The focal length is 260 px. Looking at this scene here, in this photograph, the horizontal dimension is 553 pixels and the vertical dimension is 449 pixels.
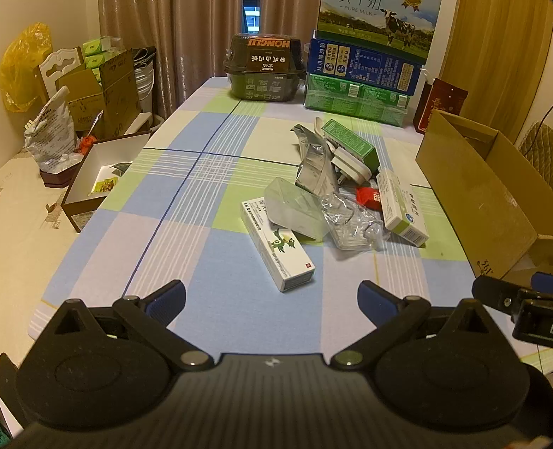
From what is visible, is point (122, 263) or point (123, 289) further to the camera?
point (122, 263)

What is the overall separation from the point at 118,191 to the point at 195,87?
4.717 feet

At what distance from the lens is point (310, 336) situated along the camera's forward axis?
25.1 cm

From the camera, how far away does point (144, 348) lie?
0.193ft

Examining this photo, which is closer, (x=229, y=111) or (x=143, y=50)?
(x=229, y=111)

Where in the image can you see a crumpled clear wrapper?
(352,223)

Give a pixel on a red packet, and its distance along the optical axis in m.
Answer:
(368, 198), 0.379 m

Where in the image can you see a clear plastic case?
(295, 213)

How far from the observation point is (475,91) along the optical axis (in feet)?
2.114

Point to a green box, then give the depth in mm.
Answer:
(352, 144), 416 mm

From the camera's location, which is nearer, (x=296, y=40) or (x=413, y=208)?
(x=413, y=208)

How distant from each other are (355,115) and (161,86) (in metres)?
1.386

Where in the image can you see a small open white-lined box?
[97,178]

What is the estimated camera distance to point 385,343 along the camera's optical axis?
6.5 centimetres

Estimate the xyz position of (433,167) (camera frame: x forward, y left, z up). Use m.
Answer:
(0.437, -0.305, 0.108)

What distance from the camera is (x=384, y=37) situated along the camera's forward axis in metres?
0.449

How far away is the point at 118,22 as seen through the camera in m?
1.127

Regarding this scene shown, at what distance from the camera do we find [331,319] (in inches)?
10.42

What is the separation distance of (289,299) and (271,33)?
152.7cm

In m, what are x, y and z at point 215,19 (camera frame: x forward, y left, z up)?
(1.174, 0.354, 1.205)

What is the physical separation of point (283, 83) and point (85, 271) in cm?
57.5

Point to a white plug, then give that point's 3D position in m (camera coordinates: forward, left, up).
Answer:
(352, 167), at (0.386, -0.116, 0.087)

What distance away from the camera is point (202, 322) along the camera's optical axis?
0.821 ft
